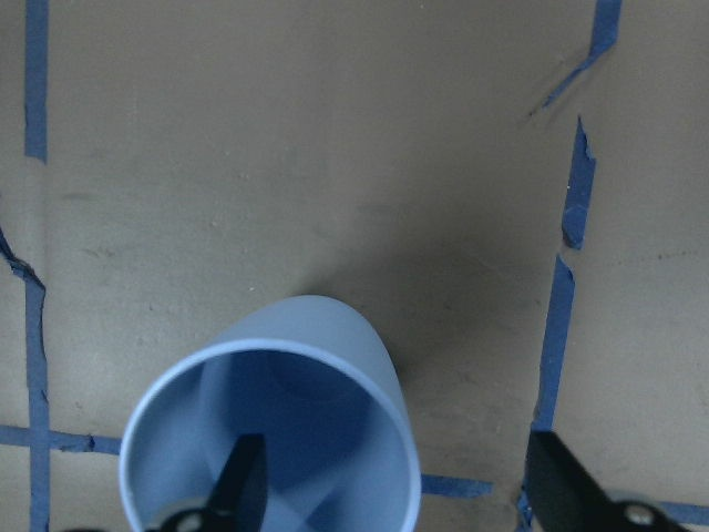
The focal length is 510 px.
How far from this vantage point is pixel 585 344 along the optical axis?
0.23m

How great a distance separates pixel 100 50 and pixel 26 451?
0.19 m

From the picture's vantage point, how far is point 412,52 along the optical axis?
8.28 inches

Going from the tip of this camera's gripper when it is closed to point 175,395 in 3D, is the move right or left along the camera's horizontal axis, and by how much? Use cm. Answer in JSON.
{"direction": "left", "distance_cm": 6.4}

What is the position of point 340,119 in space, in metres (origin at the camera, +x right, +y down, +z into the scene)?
(-0.009, -0.060, 0.216)

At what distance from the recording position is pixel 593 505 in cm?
11.2

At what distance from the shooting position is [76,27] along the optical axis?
21.5cm

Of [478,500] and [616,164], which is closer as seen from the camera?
[616,164]

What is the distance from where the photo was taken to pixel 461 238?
22.2cm

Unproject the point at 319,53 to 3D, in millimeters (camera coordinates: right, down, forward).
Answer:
(-17, -86, 212)

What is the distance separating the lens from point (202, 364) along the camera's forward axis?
0.16 m

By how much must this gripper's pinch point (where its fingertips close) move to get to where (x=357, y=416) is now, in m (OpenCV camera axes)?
(-0.013, 0.006, 0.061)

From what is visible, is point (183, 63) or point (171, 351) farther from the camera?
point (171, 351)

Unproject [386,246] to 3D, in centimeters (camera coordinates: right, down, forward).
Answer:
(1.1, -0.7, 22.4)

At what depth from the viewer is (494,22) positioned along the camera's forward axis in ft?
0.68

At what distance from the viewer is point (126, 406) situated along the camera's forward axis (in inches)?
9.54

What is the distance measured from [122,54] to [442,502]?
0.809 ft

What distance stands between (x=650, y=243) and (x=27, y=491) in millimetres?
316

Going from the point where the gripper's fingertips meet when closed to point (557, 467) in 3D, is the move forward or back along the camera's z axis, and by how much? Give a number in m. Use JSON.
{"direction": "back", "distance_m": 0.033}

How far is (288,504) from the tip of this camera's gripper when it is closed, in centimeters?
4.7

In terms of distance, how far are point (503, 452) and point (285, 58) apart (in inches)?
7.88

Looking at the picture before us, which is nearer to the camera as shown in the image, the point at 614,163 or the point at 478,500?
the point at 614,163

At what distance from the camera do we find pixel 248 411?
0.20m

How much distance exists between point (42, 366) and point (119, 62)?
5.68 inches

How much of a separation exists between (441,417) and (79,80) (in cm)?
21.8
